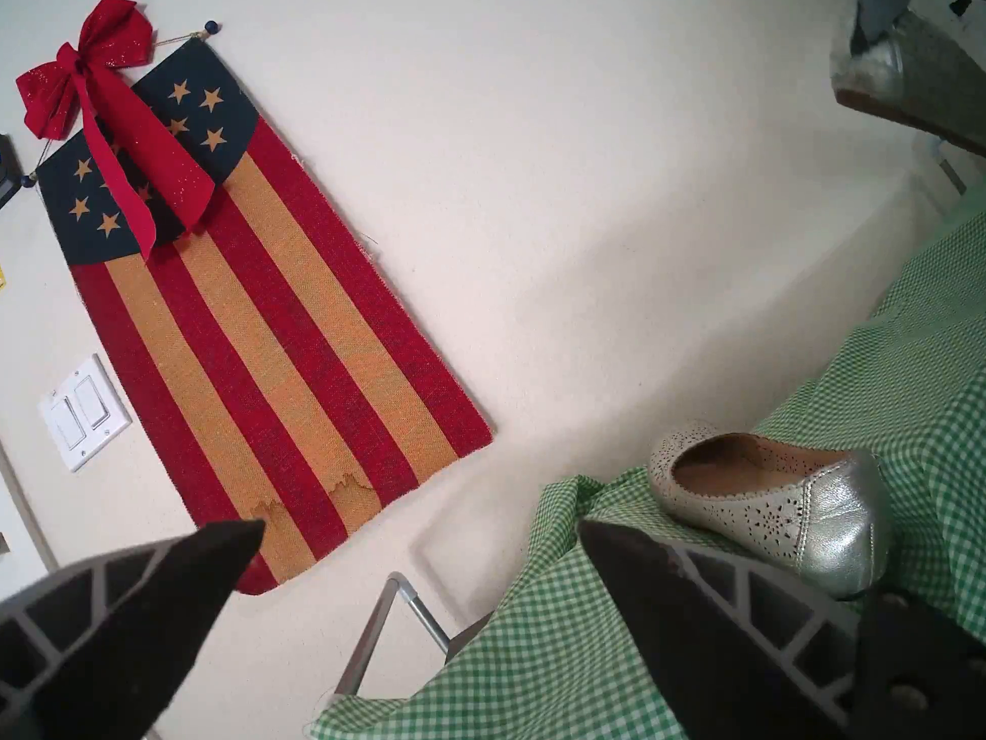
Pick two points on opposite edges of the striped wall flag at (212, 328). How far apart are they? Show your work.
Actual size ~ 33.2 cm
Opposite edges: (125, 389), (350, 233)
Size in the image = sqrt((350 - 125)**2 + (389 - 233)**2) = 274 px
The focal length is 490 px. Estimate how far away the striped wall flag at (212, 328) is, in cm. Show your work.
Distance = focal length * actual size / size in the image = 490 * 33.2 / 274 = 59.4 cm
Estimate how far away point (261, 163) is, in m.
0.593
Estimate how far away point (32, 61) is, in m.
0.696
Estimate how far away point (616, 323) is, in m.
0.523
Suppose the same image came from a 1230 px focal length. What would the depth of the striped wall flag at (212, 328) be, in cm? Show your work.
Distance = focal length * actual size / size in the image = 1230 * 33.2 / 274 = 149.0 cm
